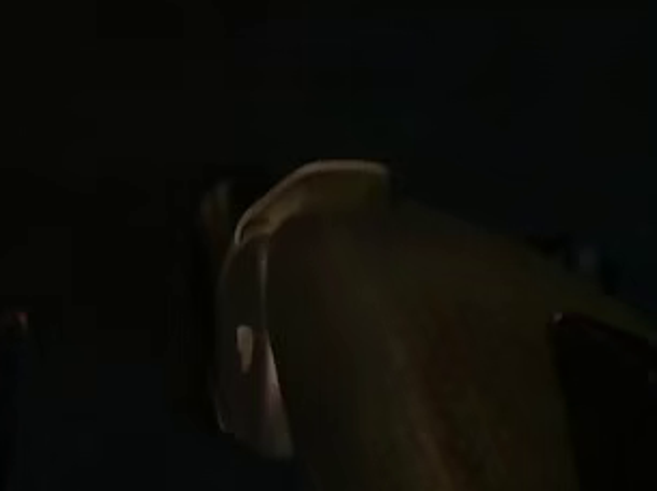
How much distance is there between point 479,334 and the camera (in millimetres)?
124

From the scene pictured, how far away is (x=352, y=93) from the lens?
451 mm

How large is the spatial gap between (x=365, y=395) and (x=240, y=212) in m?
0.318

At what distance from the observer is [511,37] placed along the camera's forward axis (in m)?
0.471

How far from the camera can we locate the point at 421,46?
1.507ft

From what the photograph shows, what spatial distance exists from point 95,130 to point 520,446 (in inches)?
14.03

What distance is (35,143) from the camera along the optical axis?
1.381 feet

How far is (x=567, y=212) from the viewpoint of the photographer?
1.564ft

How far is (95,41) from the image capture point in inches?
16.75

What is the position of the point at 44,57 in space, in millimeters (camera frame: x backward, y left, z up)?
(-420, 142, 94)

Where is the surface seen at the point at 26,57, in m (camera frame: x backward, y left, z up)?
(-0.419, 0.151, 0.094)

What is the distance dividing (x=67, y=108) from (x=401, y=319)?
0.328m

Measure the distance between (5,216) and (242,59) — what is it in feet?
0.472

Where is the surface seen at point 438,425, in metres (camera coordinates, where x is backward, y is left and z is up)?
(-0.113, -0.014, -0.023)

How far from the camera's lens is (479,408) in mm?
114

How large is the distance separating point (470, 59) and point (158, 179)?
0.176 meters

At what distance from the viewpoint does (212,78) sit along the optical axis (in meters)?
0.437
